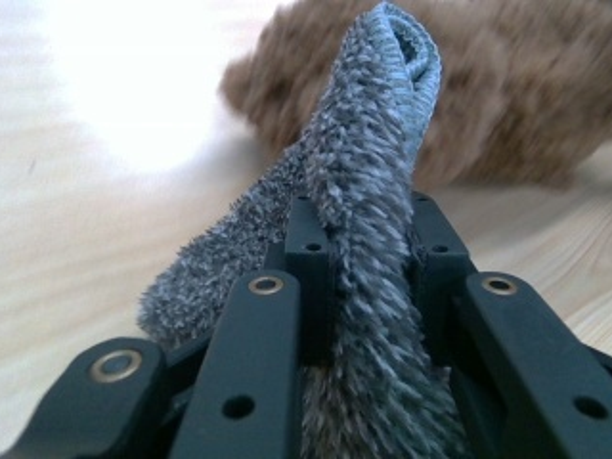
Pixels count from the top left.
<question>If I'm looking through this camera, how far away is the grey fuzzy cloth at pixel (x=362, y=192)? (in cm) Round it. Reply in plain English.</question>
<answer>The grey fuzzy cloth at pixel (x=362, y=192) is at a depth of 9 cm.</answer>
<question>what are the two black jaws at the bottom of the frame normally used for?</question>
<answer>They're gripper fingers, used to grasp and hold objects.</answer>
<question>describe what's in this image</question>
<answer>A black gripper is holding a fuzzy grey cloth, with a fluffy brown object blurred in the background on a pale wood-look surface.</answer>
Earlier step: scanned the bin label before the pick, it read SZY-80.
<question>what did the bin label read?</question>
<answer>SZY-80</answer>
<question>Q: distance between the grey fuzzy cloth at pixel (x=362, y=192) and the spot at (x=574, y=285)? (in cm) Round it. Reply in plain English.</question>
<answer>The estimated distance from the spot at (x=574, y=285) to the grey fuzzy cloth at pixel (x=362, y=192) is 21 cm.</answer>
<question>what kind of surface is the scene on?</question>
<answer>It's a light wood-grain surface with a bright glare spot on it.</answer>
